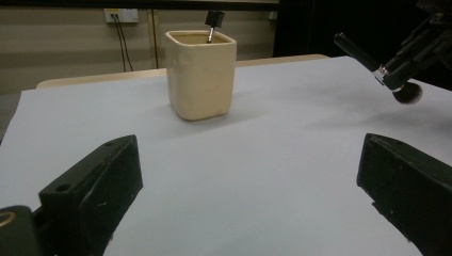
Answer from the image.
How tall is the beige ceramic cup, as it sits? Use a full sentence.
In this pose, the height of the beige ceramic cup is 11.0 cm.

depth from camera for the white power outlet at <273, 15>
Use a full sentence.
The camera is separated from the white power outlet at <273, 15> by 173.9 cm.

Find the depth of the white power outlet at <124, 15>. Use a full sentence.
The range from the camera to the white power outlet at <124, 15> is 125.9 cm.

